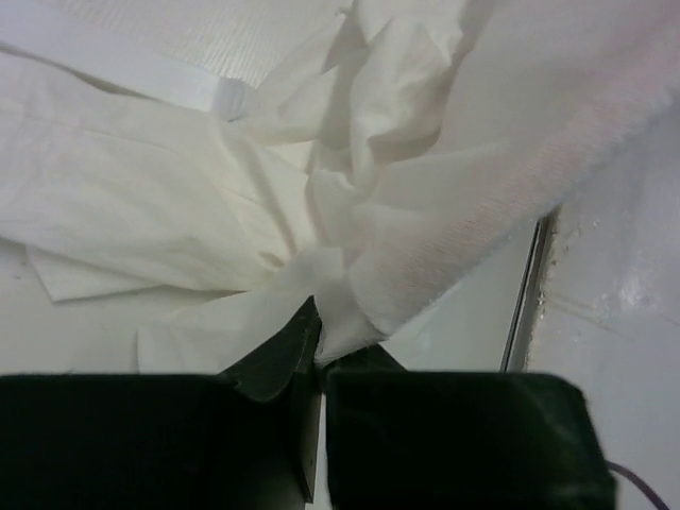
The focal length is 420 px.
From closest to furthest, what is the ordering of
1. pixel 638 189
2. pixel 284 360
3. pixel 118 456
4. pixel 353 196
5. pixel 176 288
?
pixel 118 456, pixel 284 360, pixel 353 196, pixel 176 288, pixel 638 189

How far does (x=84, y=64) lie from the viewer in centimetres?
22.8

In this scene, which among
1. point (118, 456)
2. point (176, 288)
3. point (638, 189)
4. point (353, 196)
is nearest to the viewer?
point (118, 456)

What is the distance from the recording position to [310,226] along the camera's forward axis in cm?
24.0

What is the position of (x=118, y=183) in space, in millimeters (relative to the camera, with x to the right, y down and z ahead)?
(-127, -44, 234)

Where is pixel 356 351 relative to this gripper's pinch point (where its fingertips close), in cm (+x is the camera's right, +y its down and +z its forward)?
(0.9, 0.4, -5.6)

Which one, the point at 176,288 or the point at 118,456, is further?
the point at 176,288

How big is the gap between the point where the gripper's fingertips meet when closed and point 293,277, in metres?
0.097

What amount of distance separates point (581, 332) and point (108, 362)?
1.280 feet

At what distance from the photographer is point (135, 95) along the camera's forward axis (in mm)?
240

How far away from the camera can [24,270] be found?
22.3 cm

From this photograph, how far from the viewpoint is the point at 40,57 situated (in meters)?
0.221

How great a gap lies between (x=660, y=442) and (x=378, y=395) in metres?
0.548

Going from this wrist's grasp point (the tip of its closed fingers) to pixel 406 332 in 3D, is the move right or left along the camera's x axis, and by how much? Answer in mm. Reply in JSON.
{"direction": "right", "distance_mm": 55}

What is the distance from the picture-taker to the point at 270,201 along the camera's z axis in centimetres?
24.3

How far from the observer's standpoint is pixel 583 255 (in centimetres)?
39.5

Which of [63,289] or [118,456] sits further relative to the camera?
[63,289]

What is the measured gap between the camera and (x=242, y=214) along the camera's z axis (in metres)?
0.244

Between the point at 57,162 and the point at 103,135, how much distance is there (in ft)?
0.093

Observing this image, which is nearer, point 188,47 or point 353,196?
point 353,196

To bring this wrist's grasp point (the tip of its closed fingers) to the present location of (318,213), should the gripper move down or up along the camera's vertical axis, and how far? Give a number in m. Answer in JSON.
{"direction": "up", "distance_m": 0.043}

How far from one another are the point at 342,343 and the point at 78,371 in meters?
0.203

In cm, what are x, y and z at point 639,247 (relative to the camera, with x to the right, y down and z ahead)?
(31.0, -1.4, 43.0)

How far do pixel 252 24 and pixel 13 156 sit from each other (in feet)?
0.548

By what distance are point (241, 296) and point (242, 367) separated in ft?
0.567

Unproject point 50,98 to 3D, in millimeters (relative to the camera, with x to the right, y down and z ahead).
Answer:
(-164, -91, 230)

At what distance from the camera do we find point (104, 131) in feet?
0.780
